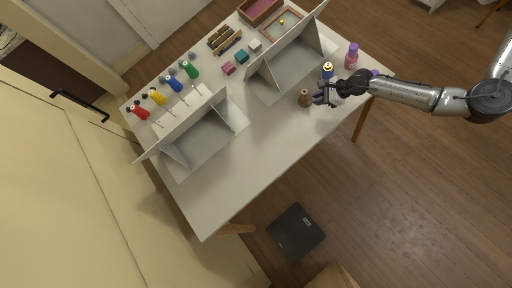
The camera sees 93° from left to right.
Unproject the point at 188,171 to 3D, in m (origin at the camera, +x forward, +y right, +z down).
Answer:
(1.062, -0.296, 0.121)

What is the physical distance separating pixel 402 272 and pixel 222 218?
1.23 m

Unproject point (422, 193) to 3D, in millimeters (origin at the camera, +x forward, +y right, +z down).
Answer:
(1564, 1077, 320)

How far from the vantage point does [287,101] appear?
3.478 ft

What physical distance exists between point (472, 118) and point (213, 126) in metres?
0.90

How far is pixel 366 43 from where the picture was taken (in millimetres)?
1997

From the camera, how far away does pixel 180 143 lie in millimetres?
1117

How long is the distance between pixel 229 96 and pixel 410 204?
1.35m

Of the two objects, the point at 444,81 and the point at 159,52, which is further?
the point at 159,52

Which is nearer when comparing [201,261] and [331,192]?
[201,261]

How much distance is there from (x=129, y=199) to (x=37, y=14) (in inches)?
71.72

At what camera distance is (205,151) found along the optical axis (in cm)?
107.3

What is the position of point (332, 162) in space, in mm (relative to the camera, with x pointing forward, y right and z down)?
(1758, 556, 134)

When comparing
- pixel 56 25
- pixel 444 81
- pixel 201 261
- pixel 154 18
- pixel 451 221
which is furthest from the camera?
pixel 154 18

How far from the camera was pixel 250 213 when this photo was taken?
70.07 inches

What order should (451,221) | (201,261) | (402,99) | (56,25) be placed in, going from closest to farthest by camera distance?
1. (402,99)
2. (201,261)
3. (451,221)
4. (56,25)

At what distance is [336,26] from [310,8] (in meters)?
0.33

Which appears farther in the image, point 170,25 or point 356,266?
point 170,25

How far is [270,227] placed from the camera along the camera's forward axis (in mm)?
1693

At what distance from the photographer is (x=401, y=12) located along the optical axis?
201.2 centimetres

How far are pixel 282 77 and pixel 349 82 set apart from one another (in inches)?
14.95

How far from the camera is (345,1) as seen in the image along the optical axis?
217.8cm

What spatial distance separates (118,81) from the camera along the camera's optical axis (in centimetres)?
232.0
